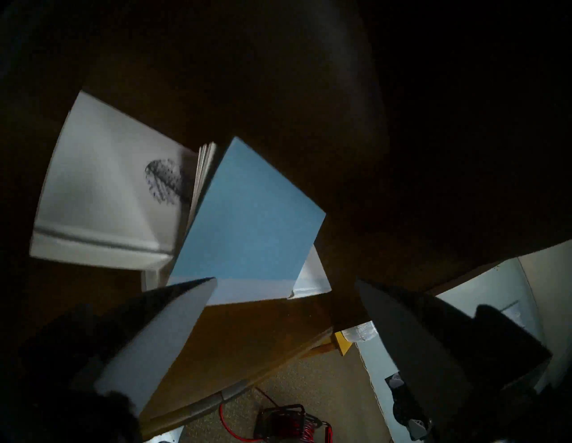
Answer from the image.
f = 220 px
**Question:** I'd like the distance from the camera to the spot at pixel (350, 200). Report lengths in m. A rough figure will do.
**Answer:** From the viewpoint of this photo, the spot at pixel (350, 200) is 0.59 metres away.

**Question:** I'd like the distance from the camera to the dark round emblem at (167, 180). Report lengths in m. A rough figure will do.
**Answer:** From the viewpoint of this photo, the dark round emblem at (167, 180) is 0.21 metres away.

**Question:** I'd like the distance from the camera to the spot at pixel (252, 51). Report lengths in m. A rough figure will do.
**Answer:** From the viewpoint of this photo, the spot at pixel (252, 51) is 0.19 metres away.

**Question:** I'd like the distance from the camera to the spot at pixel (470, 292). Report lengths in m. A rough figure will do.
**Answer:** From the viewpoint of this photo, the spot at pixel (470, 292) is 2.34 metres away.

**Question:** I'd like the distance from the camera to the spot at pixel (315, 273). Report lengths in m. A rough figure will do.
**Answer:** From the viewpoint of this photo, the spot at pixel (315, 273) is 0.56 metres away.

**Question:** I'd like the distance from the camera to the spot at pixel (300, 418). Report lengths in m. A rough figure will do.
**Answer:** From the viewpoint of this photo, the spot at pixel (300, 418) is 1.14 metres away.

